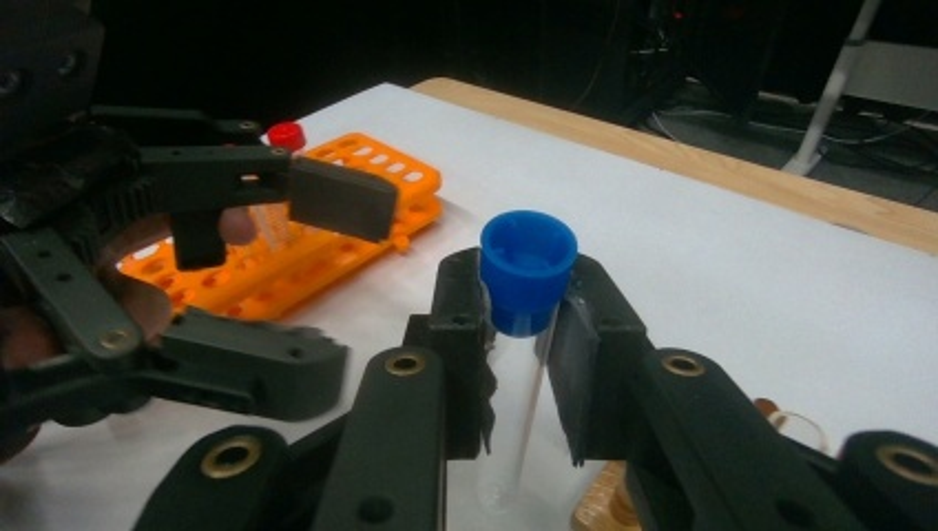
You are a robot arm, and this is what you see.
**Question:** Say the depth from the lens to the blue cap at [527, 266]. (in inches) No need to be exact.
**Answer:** 3 in.

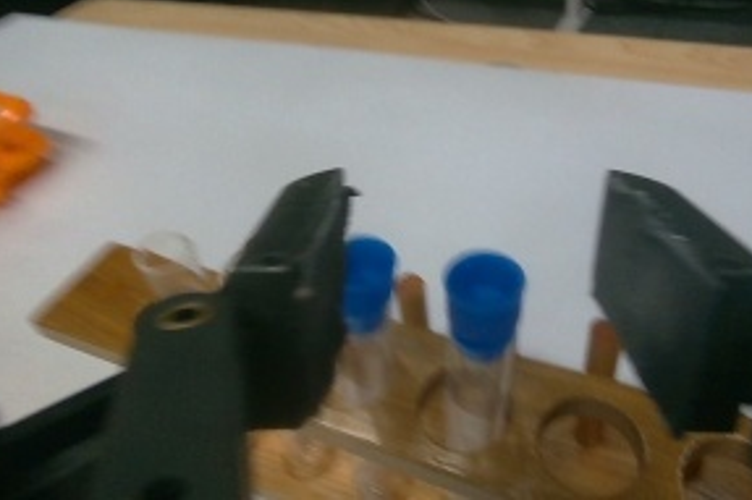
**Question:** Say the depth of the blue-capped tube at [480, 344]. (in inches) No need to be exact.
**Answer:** 5 in.

